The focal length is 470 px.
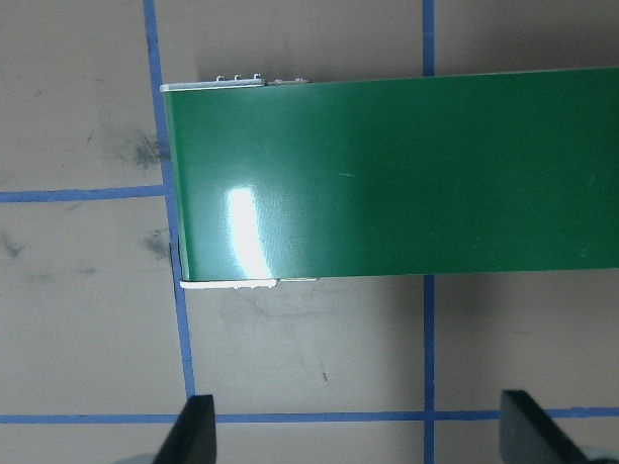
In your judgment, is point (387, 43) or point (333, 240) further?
point (387, 43)

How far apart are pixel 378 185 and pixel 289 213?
0.242 ft

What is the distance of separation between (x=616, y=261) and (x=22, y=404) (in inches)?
23.00

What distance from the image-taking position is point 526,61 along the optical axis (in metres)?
0.400

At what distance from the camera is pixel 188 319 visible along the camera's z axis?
467 millimetres

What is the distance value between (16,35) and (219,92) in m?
0.223

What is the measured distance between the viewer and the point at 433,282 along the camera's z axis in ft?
1.446

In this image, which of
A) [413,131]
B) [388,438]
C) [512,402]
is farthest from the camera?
[388,438]

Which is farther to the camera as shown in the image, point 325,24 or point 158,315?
point 158,315

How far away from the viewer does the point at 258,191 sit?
37.3 centimetres

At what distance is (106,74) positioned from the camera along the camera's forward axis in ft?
1.410

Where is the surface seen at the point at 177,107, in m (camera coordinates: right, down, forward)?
(-0.102, -0.096, 0.363)

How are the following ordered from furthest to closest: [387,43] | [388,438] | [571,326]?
[388,438] → [571,326] → [387,43]

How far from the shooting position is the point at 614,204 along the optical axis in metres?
0.356

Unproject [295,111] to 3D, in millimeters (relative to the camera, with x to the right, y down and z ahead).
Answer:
(-10, -92, 360)

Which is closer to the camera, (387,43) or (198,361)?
(387,43)

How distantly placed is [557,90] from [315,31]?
204 mm

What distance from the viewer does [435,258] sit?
370mm

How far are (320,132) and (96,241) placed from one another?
0.252 m

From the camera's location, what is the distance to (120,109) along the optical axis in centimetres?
43.5

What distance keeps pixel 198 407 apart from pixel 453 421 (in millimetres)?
399

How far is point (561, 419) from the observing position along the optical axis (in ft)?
1.497

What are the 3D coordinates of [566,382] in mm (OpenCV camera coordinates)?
(251, 147, 449)
